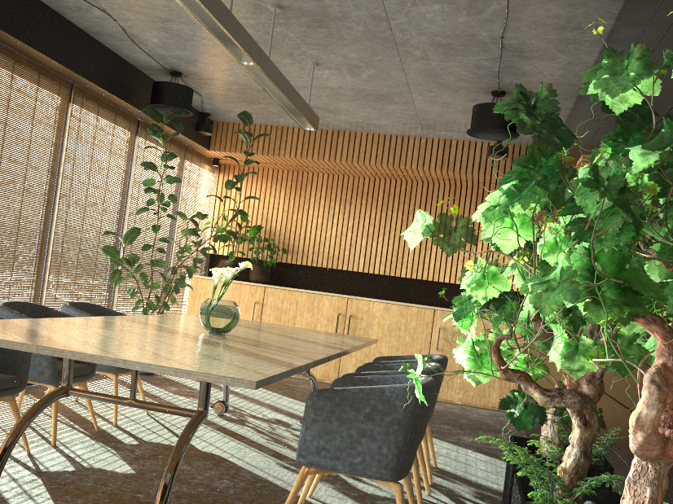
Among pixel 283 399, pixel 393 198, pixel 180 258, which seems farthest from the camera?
pixel 393 198

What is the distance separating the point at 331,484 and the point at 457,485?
3.47ft

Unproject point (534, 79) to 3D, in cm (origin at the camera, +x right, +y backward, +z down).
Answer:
(182, -675, -158)

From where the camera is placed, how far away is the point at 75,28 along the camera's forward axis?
6.72 metres

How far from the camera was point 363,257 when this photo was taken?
1087cm

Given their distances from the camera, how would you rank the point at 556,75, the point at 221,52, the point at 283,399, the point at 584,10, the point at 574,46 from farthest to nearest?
1. the point at 283,399
2. the point at 221,52
3. the point at 556,75
4. the point at 574,46
5. the point at 584,10

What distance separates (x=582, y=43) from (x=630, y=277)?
4962 mm

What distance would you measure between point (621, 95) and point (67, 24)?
20.7ft

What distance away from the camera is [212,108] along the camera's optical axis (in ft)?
31.2

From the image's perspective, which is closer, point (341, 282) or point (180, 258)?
point (180, 258)

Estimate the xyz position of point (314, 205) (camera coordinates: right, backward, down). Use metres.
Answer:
(-0.35, -11.10, -0.71)

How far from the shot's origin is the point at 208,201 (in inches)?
438

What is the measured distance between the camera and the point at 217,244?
11321mm

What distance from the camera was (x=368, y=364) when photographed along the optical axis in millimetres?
5488

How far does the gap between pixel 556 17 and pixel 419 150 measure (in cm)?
450

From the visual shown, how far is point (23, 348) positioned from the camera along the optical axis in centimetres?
327

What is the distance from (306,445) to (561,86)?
4620mm

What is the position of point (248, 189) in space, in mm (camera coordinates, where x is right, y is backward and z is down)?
(-1373, -11280, -981)

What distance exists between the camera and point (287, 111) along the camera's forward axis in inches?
258

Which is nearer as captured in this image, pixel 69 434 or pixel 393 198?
pixel 69 434

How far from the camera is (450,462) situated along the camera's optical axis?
624cm

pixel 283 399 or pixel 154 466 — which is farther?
pixel 283 399

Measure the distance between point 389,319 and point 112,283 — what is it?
3890mm
